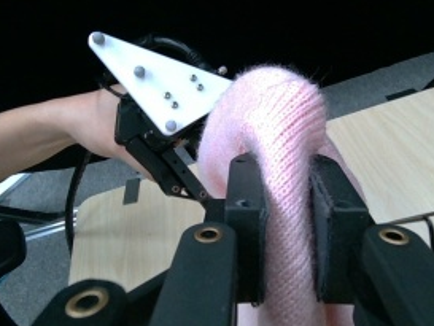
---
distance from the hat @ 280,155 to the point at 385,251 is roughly 3.9 centimeters
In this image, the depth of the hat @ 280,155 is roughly 9.4 centimeters.
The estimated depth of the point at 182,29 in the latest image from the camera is 100.3 centimeters.
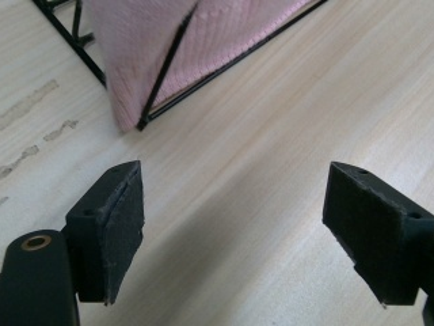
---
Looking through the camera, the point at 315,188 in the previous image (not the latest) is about 8.8 centimeters away.
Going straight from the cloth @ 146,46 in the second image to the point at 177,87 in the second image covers 6.5 centimeters.
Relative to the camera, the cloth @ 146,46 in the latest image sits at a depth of 9.9 centimeters.
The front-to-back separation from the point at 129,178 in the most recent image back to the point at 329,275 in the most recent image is 6.1 centimeters.
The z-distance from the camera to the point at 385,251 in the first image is 6.3 centimeters.
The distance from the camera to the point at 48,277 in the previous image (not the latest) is 127.4 centimeters.
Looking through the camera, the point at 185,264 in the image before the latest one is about 6.3 centimeters away.
